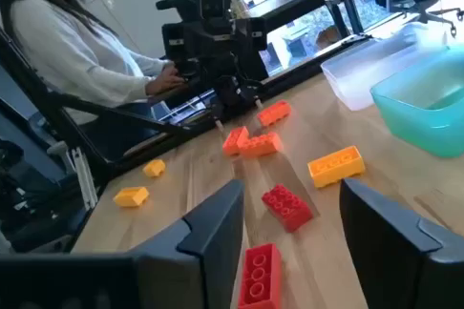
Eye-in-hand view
Reading across the image the way English is read, which one comes earlier, the yellow block at (132, 195) or the red block at (289, 208)?
=> The yellow block
If a fog effect that thickens with distance were added to this image, which of the yellow block at (132, 195) or the red block at (289, 208) would stay more clearly visible?
=> The red block
Suppose the camera faces due south. Is the red block at (289, 208) on the east or west side of the yellow block at (132, 195)?
=> West
